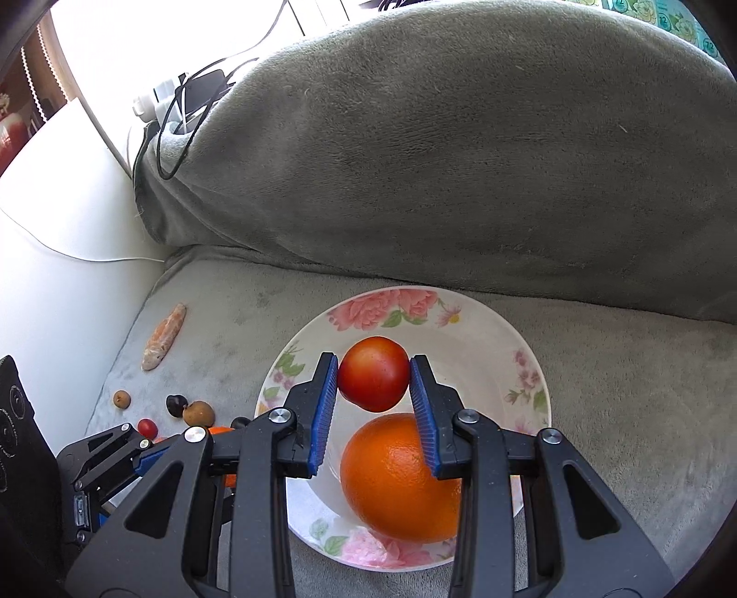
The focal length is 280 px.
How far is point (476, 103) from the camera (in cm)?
10.0
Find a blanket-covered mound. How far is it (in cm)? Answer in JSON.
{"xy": [461, 160], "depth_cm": 13.0}
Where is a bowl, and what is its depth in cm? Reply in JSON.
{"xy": [483, 322], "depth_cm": 16.4}
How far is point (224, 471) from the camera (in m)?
0.063
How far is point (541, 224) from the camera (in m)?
0.143
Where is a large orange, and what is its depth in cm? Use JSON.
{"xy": [395, 478], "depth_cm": 9.5}
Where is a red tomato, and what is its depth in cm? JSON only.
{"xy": [374, 371], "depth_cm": 11.1}
